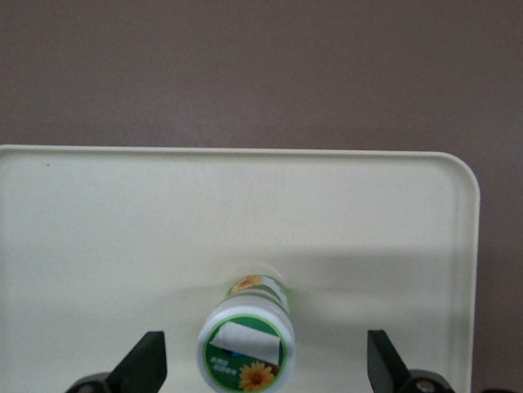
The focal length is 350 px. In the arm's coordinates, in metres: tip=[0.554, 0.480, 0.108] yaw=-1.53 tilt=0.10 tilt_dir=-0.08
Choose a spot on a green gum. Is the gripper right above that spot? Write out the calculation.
Green gum: at (247, 344)
Spot straight below the gripper: (271, 310)
Gap right in the image: about -0.013 m
Gap up in the image: about -0.016 m
Image right, in the arm's axes = (cos(yaw), sin(yaw)) = (cos(-1.53), sin(-1.53)) = (0.041, -0.999)
Image up, in the arm's axes = (-sin(yaw), cos(yaw)) = (0.999, 0.041)
Move = gap right * image right + gap up * image up = -0.013 * (0.041, -0.999) + (-0.016) * (0.999, 0.041) = (-0.017, 0.012) m
Goal = tip + move = (0.554, 0.480) + (-0.017, 0.012) = (0.537, 0.492) m
Distance to move = sqrt((-0.017)^2 + 0.012^2) = 0.021 m
Lined up (within 0.02 m)? 0.021 >= 0.02, so no
